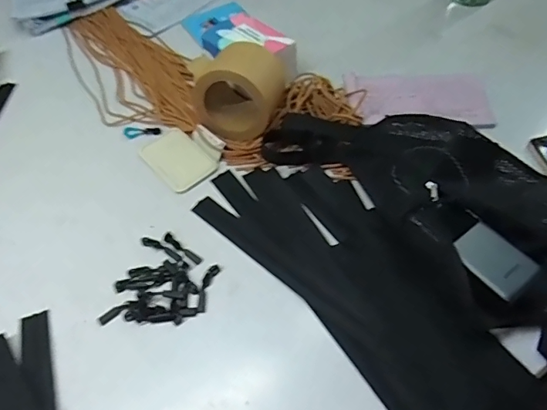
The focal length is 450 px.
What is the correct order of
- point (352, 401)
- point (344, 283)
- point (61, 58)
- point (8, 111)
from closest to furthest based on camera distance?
point (352, 401) → point (344, 283) → point (8, 111) → point (61, 58)

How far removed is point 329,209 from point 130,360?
10.91 inches

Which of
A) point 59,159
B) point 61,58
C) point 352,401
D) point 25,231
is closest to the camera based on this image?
point 352,401

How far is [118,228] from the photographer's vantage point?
547mm

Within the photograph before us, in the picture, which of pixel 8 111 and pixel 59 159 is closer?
pixel 59 159

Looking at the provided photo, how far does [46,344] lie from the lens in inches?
18.19

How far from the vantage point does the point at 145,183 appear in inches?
22.98

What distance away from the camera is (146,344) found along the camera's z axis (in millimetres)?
460

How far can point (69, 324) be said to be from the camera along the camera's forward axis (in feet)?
1.56

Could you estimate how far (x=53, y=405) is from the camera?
422mm

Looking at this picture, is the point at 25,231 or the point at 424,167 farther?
the point at 25,231

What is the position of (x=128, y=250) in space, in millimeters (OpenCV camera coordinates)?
(-171, 53, 527)

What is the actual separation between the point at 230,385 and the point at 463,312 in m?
0.24

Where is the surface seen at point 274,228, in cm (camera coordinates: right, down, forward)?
(0.1, 2.8, 54.4)

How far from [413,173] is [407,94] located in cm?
18.2

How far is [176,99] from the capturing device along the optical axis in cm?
66.5

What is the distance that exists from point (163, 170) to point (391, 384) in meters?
0.37

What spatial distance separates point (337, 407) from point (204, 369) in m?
0.13

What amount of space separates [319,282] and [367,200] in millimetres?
123

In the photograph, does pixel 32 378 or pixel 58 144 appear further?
pixel 58 144

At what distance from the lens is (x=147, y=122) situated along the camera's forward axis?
25.74 inches

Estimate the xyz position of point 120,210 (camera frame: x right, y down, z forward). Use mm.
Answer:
(-192, 7, 562)

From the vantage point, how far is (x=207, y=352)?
0.46 metres
